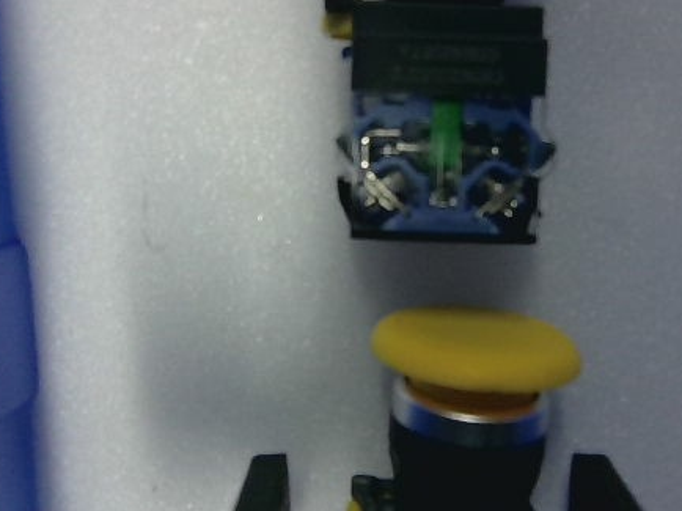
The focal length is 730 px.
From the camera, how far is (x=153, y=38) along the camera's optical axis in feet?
0.489

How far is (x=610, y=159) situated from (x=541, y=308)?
0.035 metres

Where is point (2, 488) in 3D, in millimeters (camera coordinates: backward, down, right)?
(-149, 46, -66)

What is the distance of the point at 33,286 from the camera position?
158 mm

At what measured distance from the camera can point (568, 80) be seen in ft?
0.483

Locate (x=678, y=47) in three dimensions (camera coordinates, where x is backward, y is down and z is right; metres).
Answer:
(-0.145, -0.043, 0.069)

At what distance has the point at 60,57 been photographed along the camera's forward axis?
0.150m

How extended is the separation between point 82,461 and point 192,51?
0.299 feet

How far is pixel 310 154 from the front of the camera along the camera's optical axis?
15.1 cm

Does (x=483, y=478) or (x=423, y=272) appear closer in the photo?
(x=483, y=478)

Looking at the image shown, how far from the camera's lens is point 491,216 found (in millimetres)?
123

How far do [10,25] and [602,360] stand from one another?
0.142 metres

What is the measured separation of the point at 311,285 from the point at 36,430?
67 mm

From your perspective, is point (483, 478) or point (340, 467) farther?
point (340, 467)

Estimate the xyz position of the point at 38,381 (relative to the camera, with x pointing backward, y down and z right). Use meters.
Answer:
(-0.161, 0.027, -0.064)

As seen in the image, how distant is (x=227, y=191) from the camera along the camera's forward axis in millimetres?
153

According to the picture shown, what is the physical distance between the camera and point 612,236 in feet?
0.497

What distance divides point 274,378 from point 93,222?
0.050 meters

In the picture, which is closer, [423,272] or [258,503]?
[258,503]

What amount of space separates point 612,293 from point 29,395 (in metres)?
0.125

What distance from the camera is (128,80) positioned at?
0.151 metres
